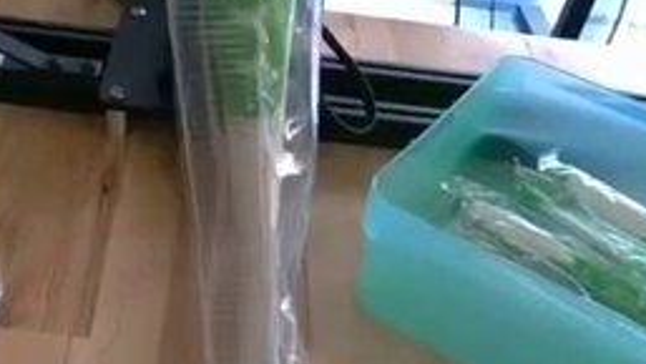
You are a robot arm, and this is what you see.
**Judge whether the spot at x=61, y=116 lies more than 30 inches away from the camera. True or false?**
False

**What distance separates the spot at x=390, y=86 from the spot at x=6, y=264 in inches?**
11.1

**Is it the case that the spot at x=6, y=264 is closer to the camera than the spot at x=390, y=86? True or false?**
True

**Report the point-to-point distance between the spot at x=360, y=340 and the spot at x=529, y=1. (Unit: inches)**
104.7

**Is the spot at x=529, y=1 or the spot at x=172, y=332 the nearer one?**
spot at x=172, y=332

